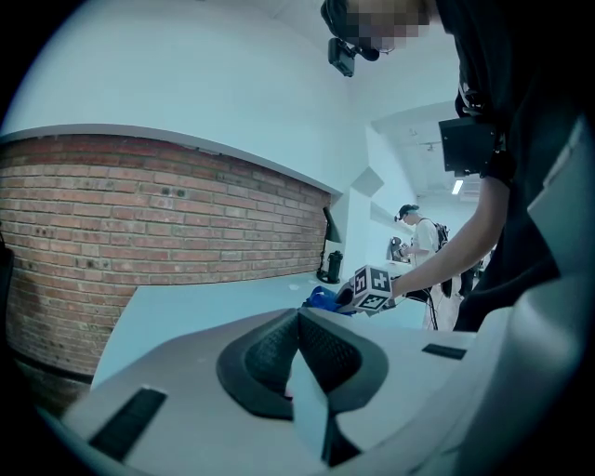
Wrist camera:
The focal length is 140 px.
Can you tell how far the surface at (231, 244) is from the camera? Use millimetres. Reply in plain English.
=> The estimated depth of the surface at (231, 244) from the camera is 720 mm.
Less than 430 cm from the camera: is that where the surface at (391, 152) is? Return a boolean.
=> true
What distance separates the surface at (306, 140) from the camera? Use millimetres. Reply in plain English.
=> The depth of the surface at (306, 140) is 805 mm.
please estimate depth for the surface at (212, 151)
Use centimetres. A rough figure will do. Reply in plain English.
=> The surface at (212, 151) sits 56 cm from the camera.
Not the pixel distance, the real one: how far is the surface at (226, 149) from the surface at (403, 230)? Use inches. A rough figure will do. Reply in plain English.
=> The distance from the surface at (226, 149) to the surface at (403, 230) is 154 in.
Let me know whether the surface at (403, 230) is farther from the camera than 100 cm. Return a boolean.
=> true
